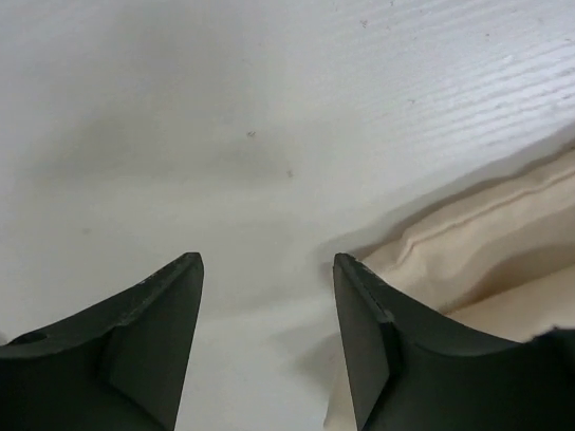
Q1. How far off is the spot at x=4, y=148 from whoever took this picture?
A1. Looks like 18.0 centimeters.

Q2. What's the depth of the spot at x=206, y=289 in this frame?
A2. Depth: 22.6 centimeters.

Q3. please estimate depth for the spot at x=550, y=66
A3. It's about 15.5 centimeters away.

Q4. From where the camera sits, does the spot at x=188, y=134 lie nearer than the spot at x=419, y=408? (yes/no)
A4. no

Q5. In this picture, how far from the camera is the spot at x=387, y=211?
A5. It's 19.3 centimeters away.

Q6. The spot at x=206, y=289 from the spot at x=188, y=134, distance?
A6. Roughly 9.2 centimeters in a straight line.

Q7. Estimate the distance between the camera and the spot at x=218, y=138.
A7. Maybe 17.5 centimeters.

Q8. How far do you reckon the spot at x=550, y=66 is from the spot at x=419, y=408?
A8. 14.9 centimeters or so.

